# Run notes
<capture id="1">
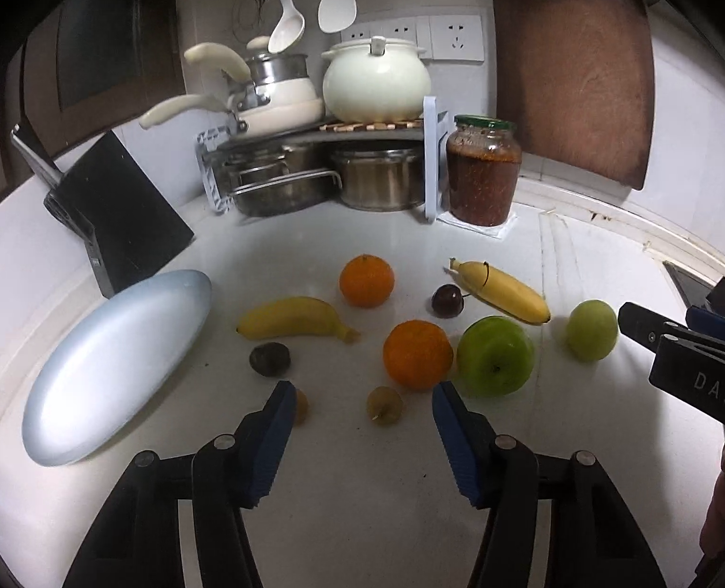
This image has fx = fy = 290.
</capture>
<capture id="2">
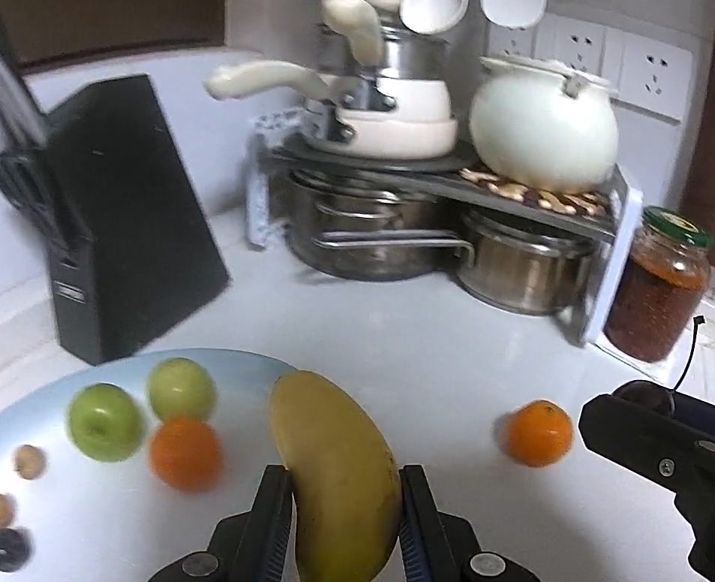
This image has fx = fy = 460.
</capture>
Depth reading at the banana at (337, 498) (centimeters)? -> 9.7 centimeters, roughly.
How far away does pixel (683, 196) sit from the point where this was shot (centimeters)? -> It's 43.9 centimeters away.
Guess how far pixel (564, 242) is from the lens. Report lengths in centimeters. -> Maybe 42.3 centimeters.
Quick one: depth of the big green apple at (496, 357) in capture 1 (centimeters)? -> It's 15.3 centimeters away.
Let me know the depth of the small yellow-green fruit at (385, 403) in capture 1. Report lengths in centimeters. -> About 16.2 centimeters from the camera.
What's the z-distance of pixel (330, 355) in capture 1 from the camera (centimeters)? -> It's roughly 21.7 centimeters from the lens.
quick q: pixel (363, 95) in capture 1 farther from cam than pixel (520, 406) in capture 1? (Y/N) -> Y
